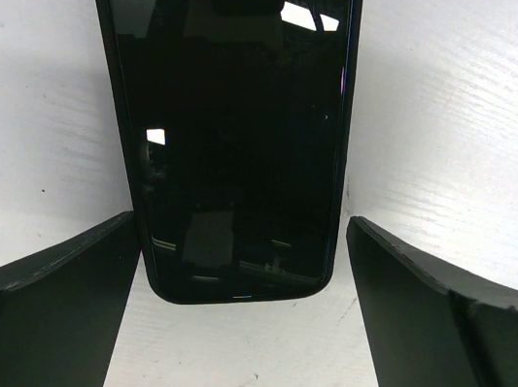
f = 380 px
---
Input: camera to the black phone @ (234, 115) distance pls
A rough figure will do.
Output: approx. 124 mm
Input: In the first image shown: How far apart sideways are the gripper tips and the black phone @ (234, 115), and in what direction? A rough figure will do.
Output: left 2 mm
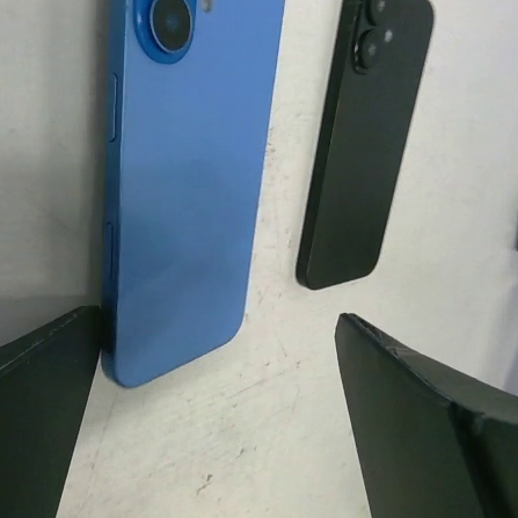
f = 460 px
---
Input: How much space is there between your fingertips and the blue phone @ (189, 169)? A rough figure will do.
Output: approx. 49 mm
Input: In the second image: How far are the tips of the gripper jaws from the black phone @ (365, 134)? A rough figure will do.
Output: approx. 129 mm
